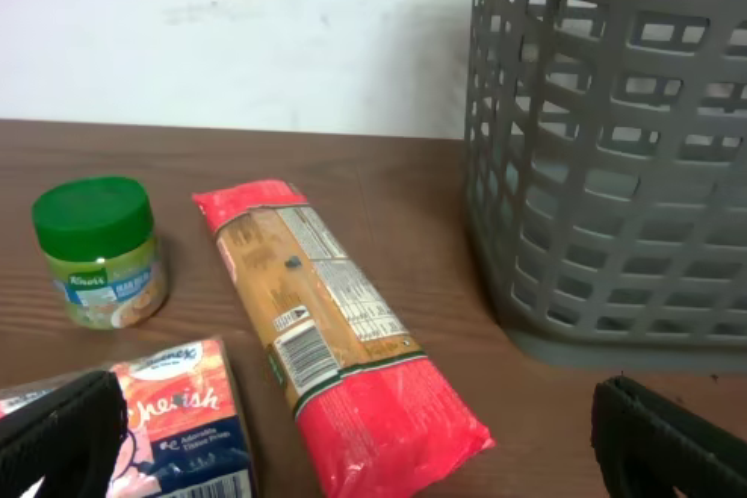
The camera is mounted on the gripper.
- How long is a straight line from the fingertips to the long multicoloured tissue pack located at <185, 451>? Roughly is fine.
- About 6 in.
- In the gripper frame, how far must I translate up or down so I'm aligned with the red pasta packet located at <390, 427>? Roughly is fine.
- Down: 5 in.
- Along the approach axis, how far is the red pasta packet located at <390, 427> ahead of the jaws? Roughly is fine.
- About 4 in.
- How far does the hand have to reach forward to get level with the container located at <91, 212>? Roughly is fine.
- About 8 in.
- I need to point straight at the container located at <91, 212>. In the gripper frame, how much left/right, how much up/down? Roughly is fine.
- Left: 6 in, then down: 2 in.
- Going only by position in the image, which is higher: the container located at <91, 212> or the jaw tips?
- The container located at <91, 212>.
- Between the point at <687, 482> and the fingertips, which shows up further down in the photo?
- The point at <687, 482>.
